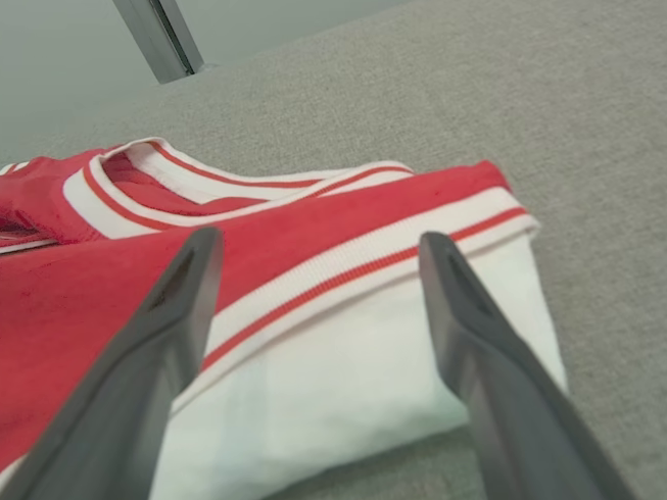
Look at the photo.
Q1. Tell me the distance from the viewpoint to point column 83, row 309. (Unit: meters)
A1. 0.15 meters

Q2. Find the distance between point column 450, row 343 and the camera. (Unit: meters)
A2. 0.09 meters

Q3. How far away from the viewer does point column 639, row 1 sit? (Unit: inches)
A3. 10 inches

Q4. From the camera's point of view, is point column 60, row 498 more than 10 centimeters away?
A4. no

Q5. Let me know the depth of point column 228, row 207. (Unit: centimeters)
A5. 20 centimeters

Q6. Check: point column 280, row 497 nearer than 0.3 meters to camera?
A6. yes

